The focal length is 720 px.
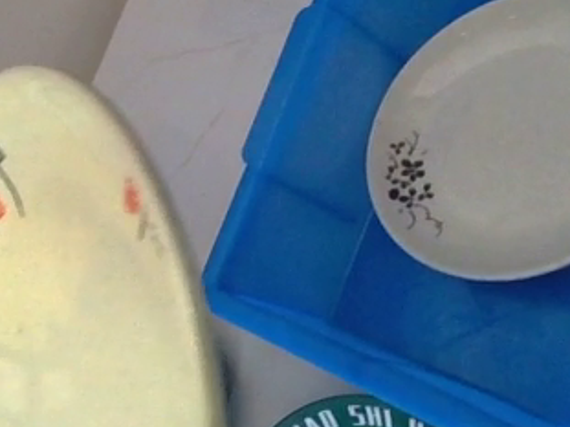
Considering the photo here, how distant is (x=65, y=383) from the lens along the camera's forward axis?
0.158 m

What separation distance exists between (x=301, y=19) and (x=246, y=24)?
0.639ft

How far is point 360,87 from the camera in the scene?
39.8cm

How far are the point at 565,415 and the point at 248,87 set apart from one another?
0.315 metres

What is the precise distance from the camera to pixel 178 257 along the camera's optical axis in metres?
0.111

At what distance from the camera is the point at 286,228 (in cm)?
38.3

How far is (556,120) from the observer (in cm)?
35.8

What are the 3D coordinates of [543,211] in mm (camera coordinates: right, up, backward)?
(116, 1, -344)

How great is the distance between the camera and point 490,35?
0.389 m

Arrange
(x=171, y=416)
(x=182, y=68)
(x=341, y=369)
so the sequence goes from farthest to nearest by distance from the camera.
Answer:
(x=182, y=68), (x=341, y=369), (x=171, y=416)

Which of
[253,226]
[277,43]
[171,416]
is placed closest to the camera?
[171,416]

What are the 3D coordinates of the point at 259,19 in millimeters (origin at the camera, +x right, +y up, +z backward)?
(-21, 150, -556)

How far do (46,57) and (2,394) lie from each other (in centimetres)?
57.7

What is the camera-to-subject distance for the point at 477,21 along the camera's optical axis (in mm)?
392

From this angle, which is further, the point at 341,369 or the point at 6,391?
the point at 341,369

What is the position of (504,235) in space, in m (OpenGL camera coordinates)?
(0.101, -0.010, -0.350)

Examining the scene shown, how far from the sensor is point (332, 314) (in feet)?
1.378

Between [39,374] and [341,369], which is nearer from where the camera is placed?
[39,374]

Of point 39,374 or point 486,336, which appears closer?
point 39,374

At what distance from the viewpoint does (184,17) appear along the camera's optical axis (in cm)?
62.3

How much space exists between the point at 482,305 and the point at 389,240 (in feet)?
0.214

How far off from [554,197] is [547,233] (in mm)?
19

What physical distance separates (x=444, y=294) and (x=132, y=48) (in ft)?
1.343
